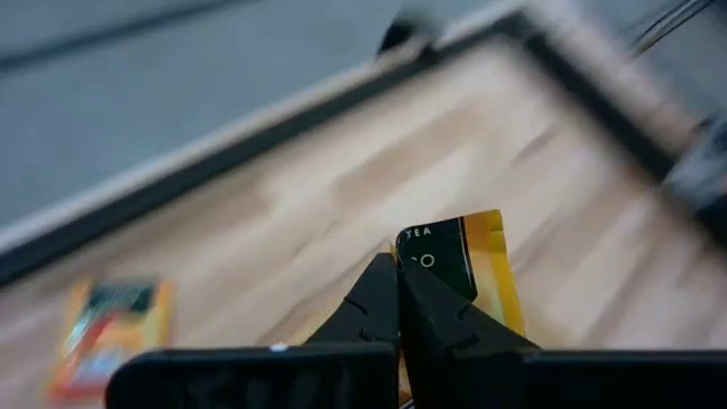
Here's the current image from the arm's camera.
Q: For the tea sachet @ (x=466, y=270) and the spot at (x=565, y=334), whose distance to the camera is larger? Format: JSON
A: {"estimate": "spot at (x=565, y=334)"}
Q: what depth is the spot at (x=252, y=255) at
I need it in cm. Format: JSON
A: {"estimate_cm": 29.9}
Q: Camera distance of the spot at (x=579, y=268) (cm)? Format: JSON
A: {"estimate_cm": 37.4}
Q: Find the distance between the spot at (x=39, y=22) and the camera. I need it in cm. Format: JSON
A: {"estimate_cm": 131.1}
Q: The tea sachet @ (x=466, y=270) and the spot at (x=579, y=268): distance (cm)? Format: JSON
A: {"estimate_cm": 33.0}
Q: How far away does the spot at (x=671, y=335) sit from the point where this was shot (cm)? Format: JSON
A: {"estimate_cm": 36.8}
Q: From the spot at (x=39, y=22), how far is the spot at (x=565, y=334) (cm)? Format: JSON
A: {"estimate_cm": 184.6}
